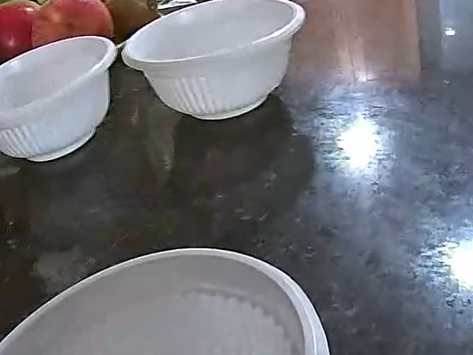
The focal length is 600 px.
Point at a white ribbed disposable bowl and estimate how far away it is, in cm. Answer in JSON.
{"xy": [215, 58], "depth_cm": 35.2}
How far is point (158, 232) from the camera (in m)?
0.323
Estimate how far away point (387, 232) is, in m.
0.291
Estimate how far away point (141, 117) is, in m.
0.444
